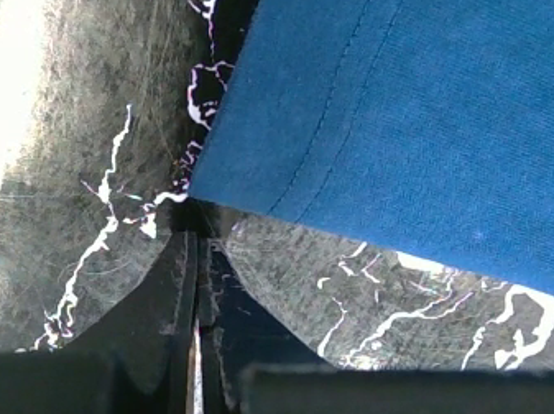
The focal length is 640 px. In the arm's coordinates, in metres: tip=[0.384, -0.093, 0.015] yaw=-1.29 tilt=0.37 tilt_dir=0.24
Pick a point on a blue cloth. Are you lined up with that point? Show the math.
Blue cloth: at (480, 84)
Going straight down, the gripper lands at: (199, 254)
Error right in the image ≈ 0.057 m
Error up in the image ≈ 0.042 m
Image right, in the arm's axes = (cos(yaw), sin(yaw)) = (cos(-1.29), sin(-1.29)) = (0.277, -0.961)
Image up, in the arm's axes = (-sin(yaw), cos(yaw)) = (0.961, 0.277)
Move = error right × image right + error up × image up = 0.057 × (0.277, -0.961) + 0.042 × (0.961, 0.277) = (0.056, -0.043) m
New position = tip + move = (0.384, -0.093) + (0.056, -0.043) = (0.440, -0.136) m
Distance to move = √(0.056² + (-0.043)²) = 0.071 m
Lined up (within 0.02 m)? 0.071 ≥ 0.02, so no
